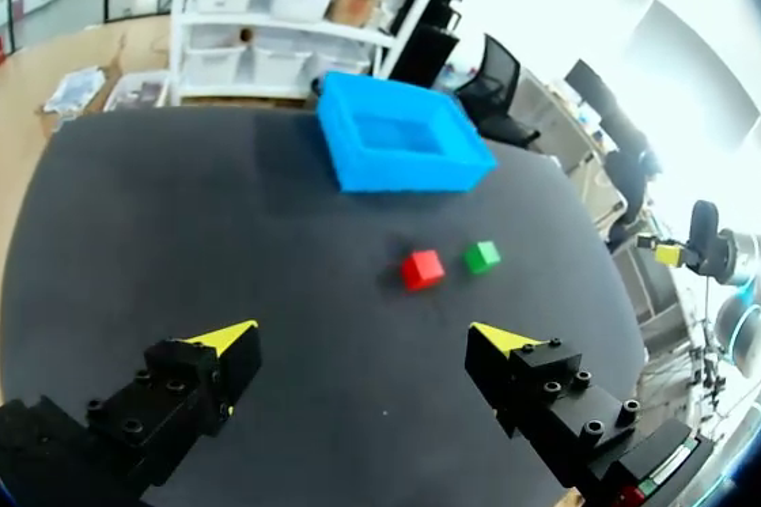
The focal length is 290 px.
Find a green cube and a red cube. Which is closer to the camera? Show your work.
Green cube: at (481, 256), depth ≈ 33.0 cm
Red cube: at (421, 269), depth ≈ 28.1 cm
Compare the depths: 28.1 < 33.0
Closer to the camera: red cube
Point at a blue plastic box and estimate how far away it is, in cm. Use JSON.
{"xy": [397, 136], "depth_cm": 44.4}
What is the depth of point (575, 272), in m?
0.453
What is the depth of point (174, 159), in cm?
26.6
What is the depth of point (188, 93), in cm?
117.1
